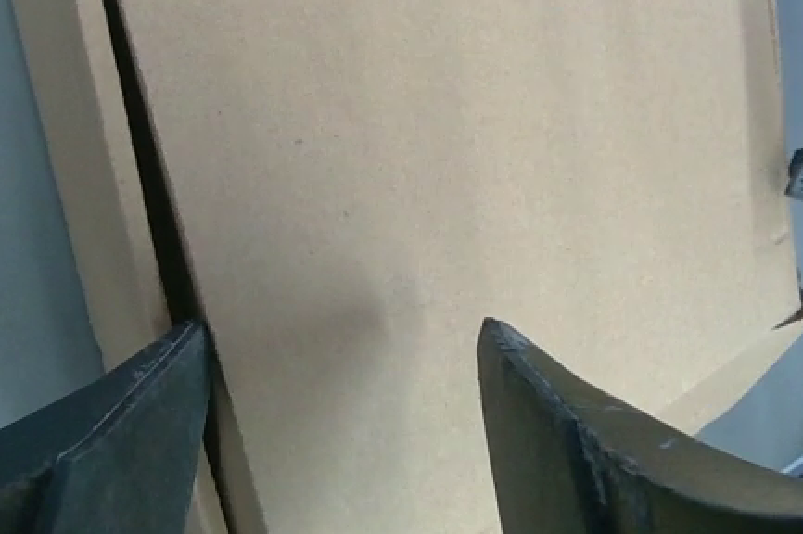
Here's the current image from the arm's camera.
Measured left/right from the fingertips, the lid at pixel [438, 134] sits 0.024 m right.
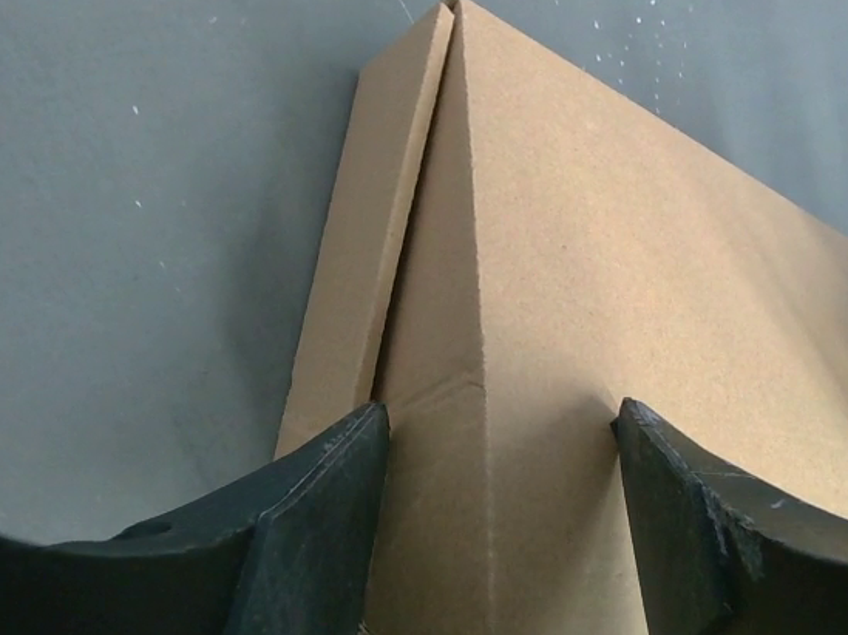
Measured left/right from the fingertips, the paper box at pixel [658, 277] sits 0.046 m right.
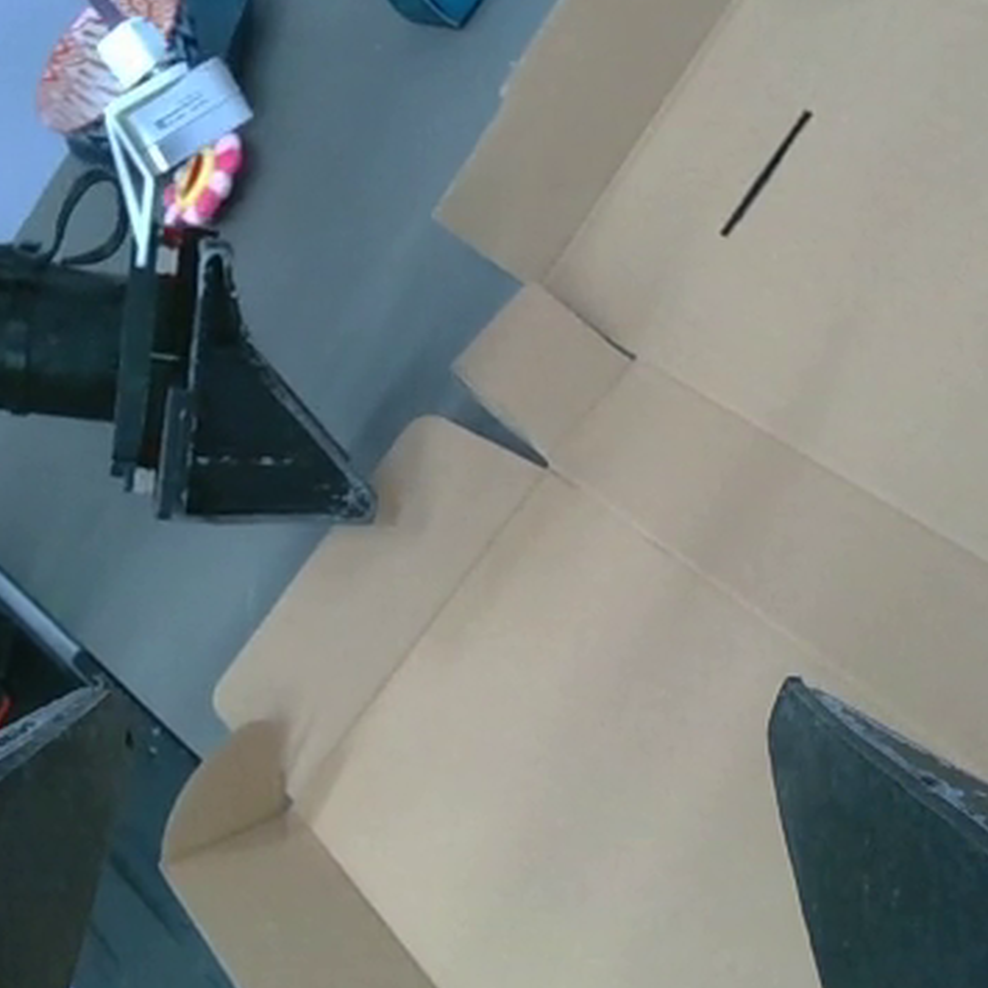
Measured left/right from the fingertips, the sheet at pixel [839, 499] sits 0.134 m right.
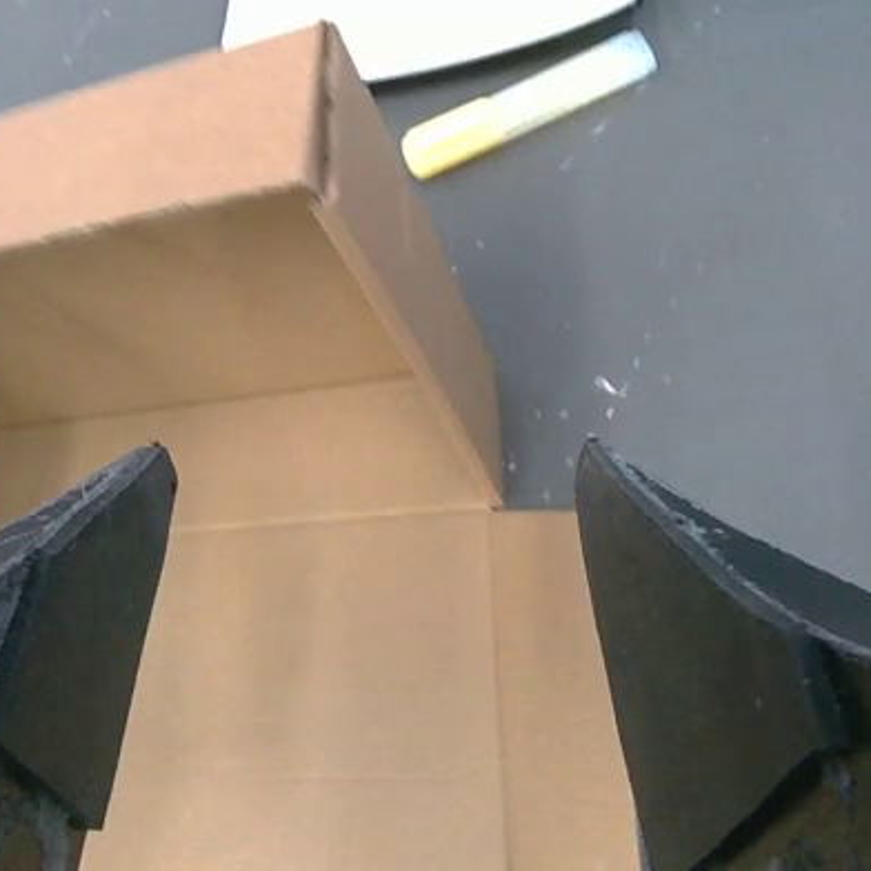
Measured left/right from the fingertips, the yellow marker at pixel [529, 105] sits 0.065 m right.
